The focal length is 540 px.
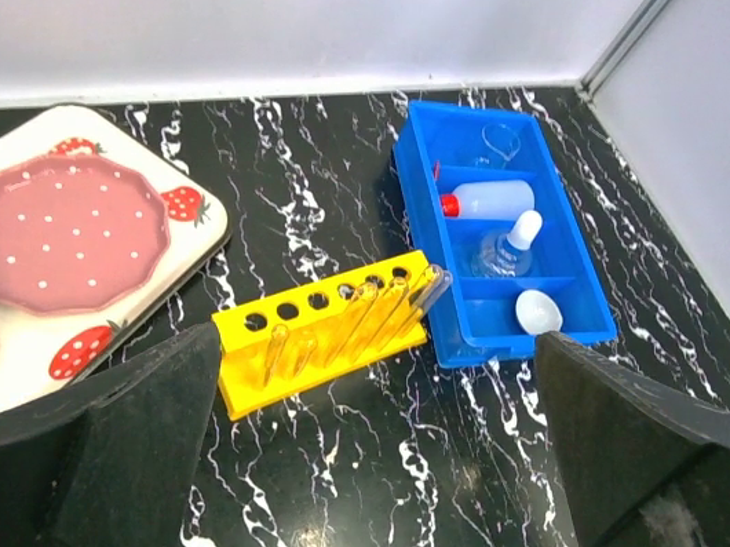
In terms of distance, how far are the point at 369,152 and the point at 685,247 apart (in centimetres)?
53.4

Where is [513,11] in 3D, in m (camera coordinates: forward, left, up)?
(0.804, -0.227, 0.402)

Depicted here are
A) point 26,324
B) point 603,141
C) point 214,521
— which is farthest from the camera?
point 603,141

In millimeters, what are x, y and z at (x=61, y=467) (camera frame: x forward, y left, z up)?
(75, 42, -27)

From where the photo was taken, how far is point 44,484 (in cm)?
7.2

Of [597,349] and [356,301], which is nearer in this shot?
[356,301]

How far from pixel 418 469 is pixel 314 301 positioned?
8.19 inches

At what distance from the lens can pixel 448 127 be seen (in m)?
0.749

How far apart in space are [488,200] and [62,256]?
1.623 feet

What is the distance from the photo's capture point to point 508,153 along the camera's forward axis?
31.07 inches

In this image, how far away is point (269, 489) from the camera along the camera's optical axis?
1.686ft

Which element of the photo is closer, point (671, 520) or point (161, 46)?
point (671, 520)

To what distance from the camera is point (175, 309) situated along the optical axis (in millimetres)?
575

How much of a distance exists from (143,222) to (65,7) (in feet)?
0.801

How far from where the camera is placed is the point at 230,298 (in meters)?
0.598

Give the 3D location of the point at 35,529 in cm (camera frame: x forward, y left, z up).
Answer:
(7.0, 4.2, -3.3)

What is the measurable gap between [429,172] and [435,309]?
16.6 cm

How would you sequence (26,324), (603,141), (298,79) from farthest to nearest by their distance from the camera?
(603,141) → (298,79) → (26,324)

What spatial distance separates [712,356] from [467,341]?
0.440 meters

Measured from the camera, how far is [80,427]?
80 millimetres

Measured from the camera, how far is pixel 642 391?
0.094 m

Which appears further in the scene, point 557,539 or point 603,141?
point 603,141

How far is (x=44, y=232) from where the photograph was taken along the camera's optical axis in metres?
0.564
